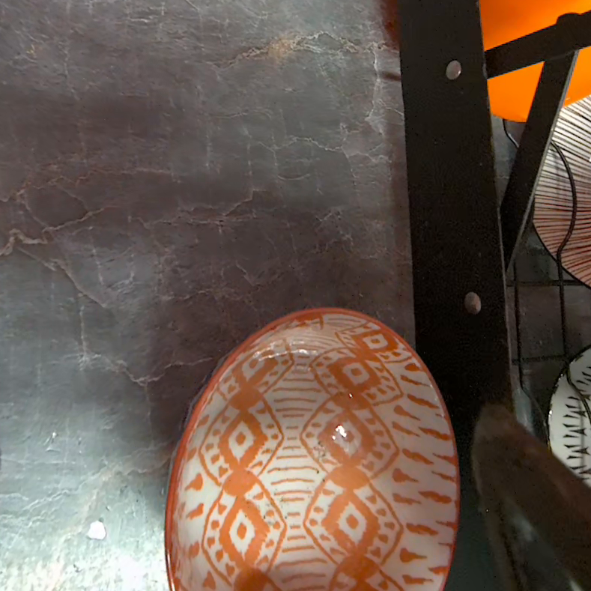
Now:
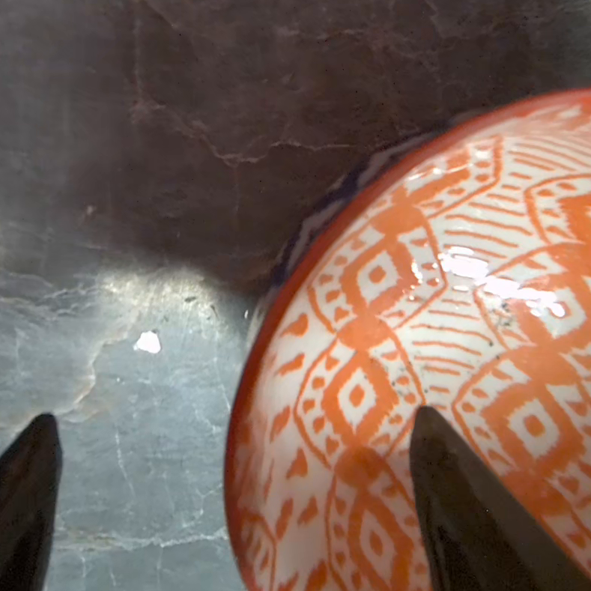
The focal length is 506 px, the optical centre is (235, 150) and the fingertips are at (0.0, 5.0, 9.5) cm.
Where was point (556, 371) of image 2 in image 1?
[356, 479]
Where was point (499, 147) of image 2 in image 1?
[286, 343]
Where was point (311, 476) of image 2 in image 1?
[218, 590]
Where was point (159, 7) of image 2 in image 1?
[94, 296]
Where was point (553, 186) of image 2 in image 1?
[321, 359]
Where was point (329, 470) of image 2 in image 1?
[231, 587]
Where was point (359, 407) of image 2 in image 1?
[245, 539]
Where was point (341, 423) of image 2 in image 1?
[234, 553]
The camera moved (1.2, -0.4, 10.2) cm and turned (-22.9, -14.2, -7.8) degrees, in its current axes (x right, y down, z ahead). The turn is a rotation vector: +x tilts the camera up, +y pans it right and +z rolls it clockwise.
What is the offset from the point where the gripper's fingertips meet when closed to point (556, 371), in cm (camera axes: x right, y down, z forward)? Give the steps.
In image 1: (356, 479)
Lens distortion: small
With the camera's turn undone = (356, 479) rotated by (22.9, 14.2, 7.8) degrees = (438, 274)
Shift in x = 438 - 556 = -118 px
Pixels from centre = 438 - 235 = 203 px
Depth = (focal length * move right - pixels from centre * move ahead) / shift = (506 * 1.2 - 203 * 10.2) / (-118) = (607.2 - 2070.6) / (-118) = -1463.4 / (-118) = 12.4 cm
Right of the camera ~ 7.9 cm
Down from the camera ~ 5.1 cm
Offset = (right, down, depth) - fingertips = (7.9, 5.1, 12.4) - (0.0, 5.0, 9.5) = (7.9, 0.1, 2.9) cm
Between the fingers? no
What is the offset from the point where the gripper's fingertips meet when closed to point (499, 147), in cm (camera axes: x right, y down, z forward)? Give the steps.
In image 1: (286, 343)
Lens distortion: small
With the camera's turn undone = (286, 343) rotated by (22.9, 14.2, 7.8) degrees = (398, 149)
Shift in x = 398 - 499 = -101 px
Pixels from centre = 398 - 235 = 163 px
Depth = (focal length * move right - pixels from centre * move ahead) / shift = (506 * 1.2 - 163 * 10.2) / (-101) = (607.2 - 1662.6) / (-101) = -1055.4 / (-101) = 10.4 cm
Right of the camera = (x - centre x) * depth / focal length = (499 - 235) * 10.4 / 506 = 5.4 cm
Down from the camera = (y - centre y) * depth / focal length = (147 - 150) * 10.4 / 506 = -0.1 cm
Offset = (right, down, depth) - fingertips = (5.4, -0.1, 10.4) - (0.0, 5.0, 9.5) = (5.4, -5.1, 0.9) cm
Between the fingers? no
